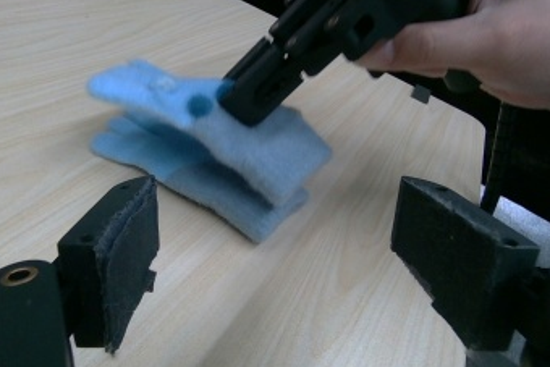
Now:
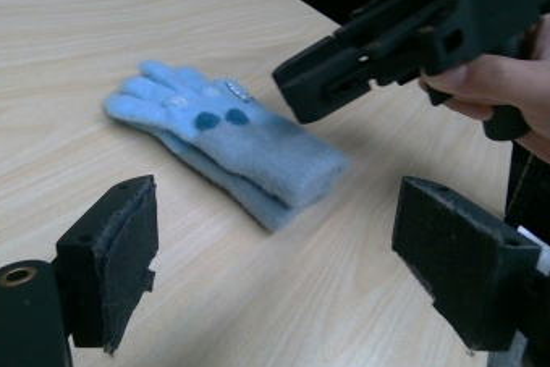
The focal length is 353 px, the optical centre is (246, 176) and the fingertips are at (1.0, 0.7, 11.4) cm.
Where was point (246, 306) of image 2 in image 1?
[238, 314]
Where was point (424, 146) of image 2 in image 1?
[399, 142]
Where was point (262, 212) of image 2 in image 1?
[247, 226]
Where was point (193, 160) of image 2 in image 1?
[179, 186]
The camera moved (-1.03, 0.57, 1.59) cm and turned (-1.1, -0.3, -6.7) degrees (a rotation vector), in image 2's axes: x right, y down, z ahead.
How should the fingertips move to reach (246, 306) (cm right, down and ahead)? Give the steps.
Same point in image 1: (238, 314)
Lens distortion: small
Without the rotation = (238, 314) rotated by (1.1, 0.3, 6.7) degrees = (224, 304)
Parallax in x = 224 - 246 = -22 px
Pixels from centre = 224 - 246 = -22 px
Depth = (focal length · move right - pixels from centre · move ahead) / parallax = (353 · (-1.03) - (-22) · 1.59) / (-22) = (-363.59 - (-34.98)) / (-22) = -328.61 / (-22) = 14.9 cm
Right of the camera = (x - centre x) · depth / focal length = (246 - 246) · 14.9 / 353 = 0.0 cm
Down from the camera = (y - centre y) · depth / focal length = (306 - 176) · 14.9 / 353 = 5.5 cm
Offset = (right, down, depth) - fingertips = (0.0, 5.5, 14.9) - (1.0, 0.7, 11.4) = (-1.0, 4.8, 3.5) cm
If I closed now, would that point be between the fingertips? no
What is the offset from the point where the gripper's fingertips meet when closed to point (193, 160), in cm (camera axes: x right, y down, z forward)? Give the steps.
Same point in image 1: (179, 186)
Lens distortion: small, but the parallax is too slight for a reliable depth
Depth by eye ≈ 18.3 cm
Right of the camera = (x - centre x) · depth / focal length = (193 - 246) · 18.3 / 353 = -2.7 cm
Down from the camera = (y - centre y) · depth / focal length = (160 - 176) · 18.3 / 353 = -0.8 cm
Offset = (right, down, depth) - fingertips = (-2.7, -0.8, 18.3) - (1.0, 0.7, 11.4) = (-3.7, -1.5, 6.9) cm
If I closed now, would that point be between the fingertips? no
